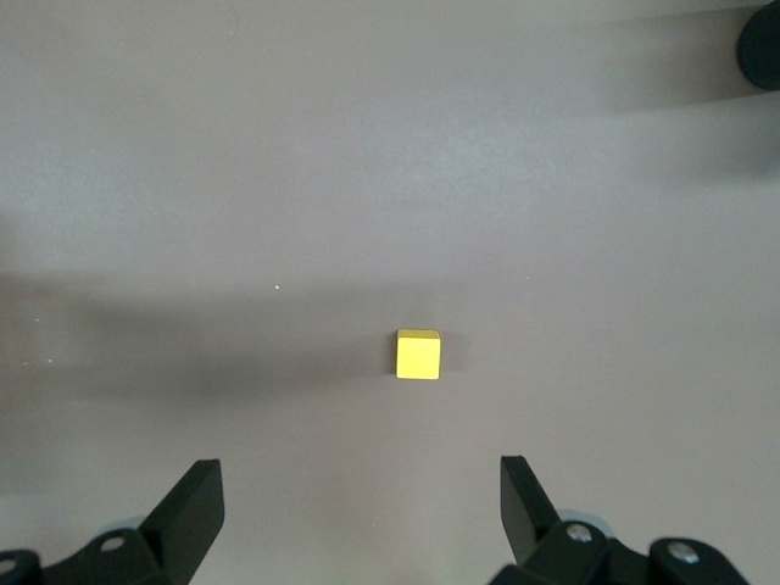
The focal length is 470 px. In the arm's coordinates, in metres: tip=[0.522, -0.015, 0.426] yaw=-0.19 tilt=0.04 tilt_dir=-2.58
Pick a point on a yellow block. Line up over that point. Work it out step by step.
Yellow block: pixel (418, 344)
Going straight down, the gripper lands at: (391, 293)
Offset right in the picture ≈ 0.032 m
Offset up in the picture ≈ -0.053 m
Picture right, in the arm's axes = (cos(yaw), sin(yaw)) = (cos(-0.19), sin(-0.19)) = (0.982, -0.189)
Picture up, in the arm's axes = (-sin(yaw), cos(yaw)) = (0.189, 0.982)
Move = offset right × picture right + offset up × picture up = 0.032 × (0.982, -0.189) + (-0.053) × (0.189, 0.982) = (0.021, -0.058) m
Goal = tip + move = (0.522, -0.015) + (0.021, -0.058) = (0.543, -0.073) m
Length of the move = √(0.021² + (-0.058)²) = 0.062 m
Lined up before moving (within 0.02 m)? 0.062 ≥ 0.02, so no
